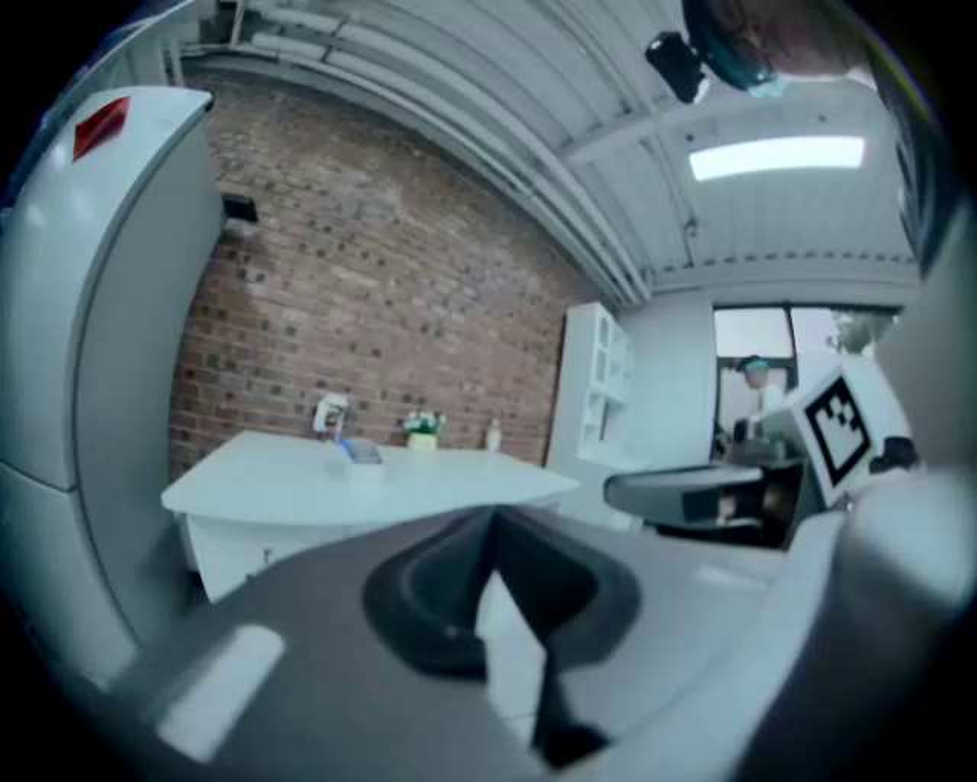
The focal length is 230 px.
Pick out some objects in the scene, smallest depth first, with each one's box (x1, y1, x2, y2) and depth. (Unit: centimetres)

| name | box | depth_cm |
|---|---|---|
| white tabletop device | [313, 393, 348, 438] | 73.7 |
| potted plant | [405, 411, 447, 451] | 97.6 |
| white bottle | [485, 418, 502, 452] | 126.0 |
| white shelf | [551, 304, 634, 463] | 168.2 |

